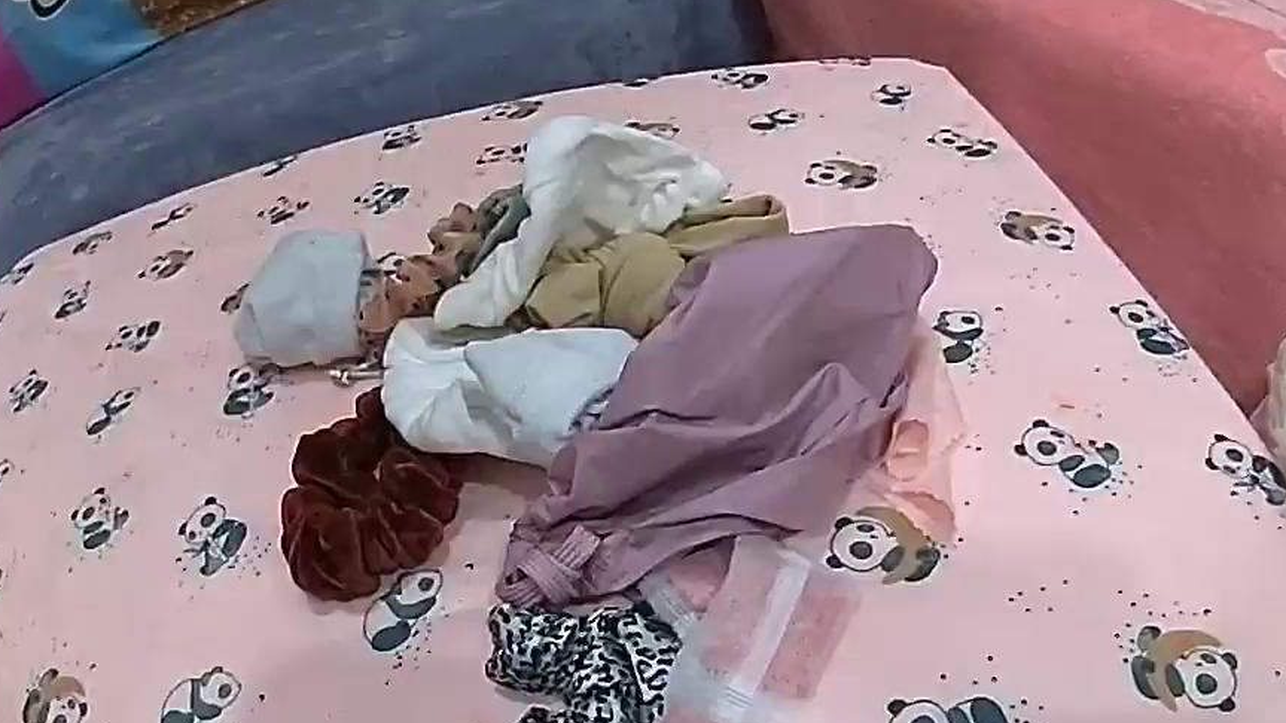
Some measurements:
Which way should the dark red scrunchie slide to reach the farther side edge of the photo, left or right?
Right.
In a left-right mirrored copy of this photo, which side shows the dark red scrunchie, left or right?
Right.
